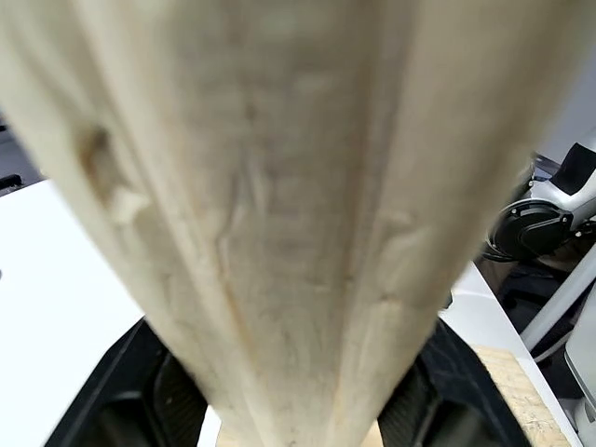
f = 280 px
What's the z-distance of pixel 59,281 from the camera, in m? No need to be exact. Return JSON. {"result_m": 0.28}
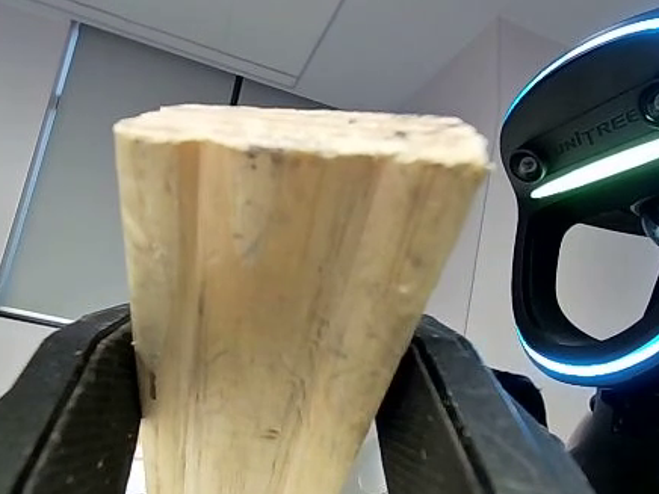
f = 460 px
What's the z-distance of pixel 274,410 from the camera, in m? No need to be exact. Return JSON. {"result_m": 0.07}
